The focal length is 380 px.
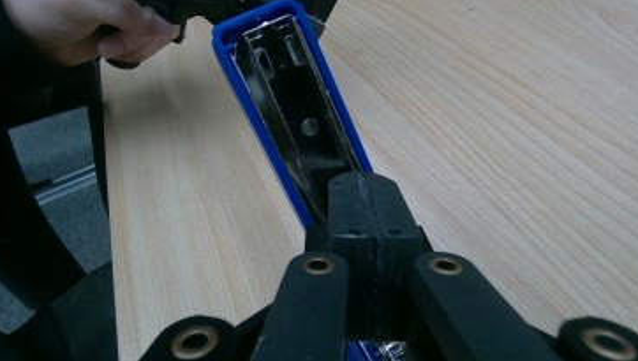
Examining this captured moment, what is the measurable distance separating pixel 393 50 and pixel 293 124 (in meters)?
0.21

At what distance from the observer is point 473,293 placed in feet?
0.20

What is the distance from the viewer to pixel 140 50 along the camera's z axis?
243mm

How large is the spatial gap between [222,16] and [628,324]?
0.707 feet

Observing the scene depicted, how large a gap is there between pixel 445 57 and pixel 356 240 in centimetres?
23.5

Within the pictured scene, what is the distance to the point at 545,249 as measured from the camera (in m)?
0.16

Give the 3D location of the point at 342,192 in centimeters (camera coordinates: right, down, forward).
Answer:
(0.6, 0.3, 9.4)

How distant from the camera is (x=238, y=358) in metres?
0.06

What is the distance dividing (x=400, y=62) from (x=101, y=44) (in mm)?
197

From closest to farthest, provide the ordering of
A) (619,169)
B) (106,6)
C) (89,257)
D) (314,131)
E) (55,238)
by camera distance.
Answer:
(314,131) → (619,169) → (106,6) → (55,238) → (89,257)

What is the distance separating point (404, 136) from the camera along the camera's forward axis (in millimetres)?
225

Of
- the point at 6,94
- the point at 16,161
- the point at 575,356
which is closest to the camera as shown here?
the point at 575,356

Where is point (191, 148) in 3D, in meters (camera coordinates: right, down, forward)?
(-0.083, -0.021, 0.250)

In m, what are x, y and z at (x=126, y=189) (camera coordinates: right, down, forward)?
(-0.118, 0.005, 0.236)

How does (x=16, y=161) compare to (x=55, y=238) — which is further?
(x=55, y=238)

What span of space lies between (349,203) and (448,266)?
28mm

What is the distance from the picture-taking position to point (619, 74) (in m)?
0.23

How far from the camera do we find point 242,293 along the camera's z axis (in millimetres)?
176

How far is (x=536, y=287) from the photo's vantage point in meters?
0.15

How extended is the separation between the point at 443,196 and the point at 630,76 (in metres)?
0.15

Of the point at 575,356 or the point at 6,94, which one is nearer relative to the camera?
the point at 575,356

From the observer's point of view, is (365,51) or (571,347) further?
(365,51)

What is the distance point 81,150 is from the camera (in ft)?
4.42
